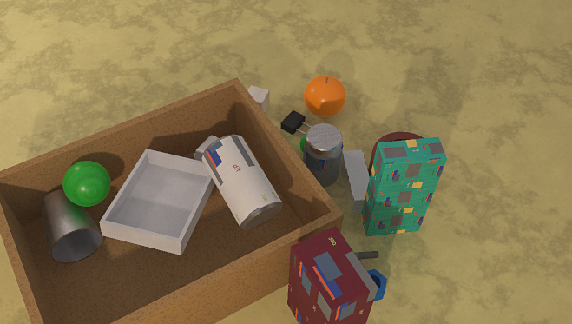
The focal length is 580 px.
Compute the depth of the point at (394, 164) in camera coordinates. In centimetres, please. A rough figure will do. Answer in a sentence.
The estimated depth of the point at (394, 164) from the camera is 74 cm.
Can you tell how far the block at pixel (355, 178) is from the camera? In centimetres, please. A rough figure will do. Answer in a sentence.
The distance between the camera and the block at pixel (355, 178) comes out to 90 cm.
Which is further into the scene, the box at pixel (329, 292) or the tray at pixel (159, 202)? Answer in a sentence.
Between the box at pixel (329, 292) and the tray at pixel (159, 202), the greater distance from the camera belongs to the tray.
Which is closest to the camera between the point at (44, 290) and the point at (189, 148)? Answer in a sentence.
The point at (44, 290) and the point at (189, 148) differ in depth, and the closer of them is the point at (44, 290).
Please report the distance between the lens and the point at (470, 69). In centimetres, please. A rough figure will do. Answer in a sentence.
The point at (470, 69) has a depth from the camera of 112 cm.
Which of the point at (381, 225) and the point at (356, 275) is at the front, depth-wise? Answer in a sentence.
Of the point at (381, 225) and the point at (356, 275), the lower depth value goes to the point at (356, 275).
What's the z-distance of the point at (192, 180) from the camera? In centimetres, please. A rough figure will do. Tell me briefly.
The point at (192, 180) sits 85 cm from the camera.
